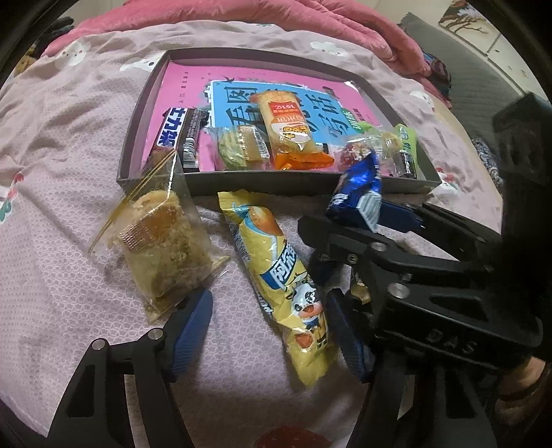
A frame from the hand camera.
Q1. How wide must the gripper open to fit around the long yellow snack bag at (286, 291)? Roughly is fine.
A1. about 3 centimetres

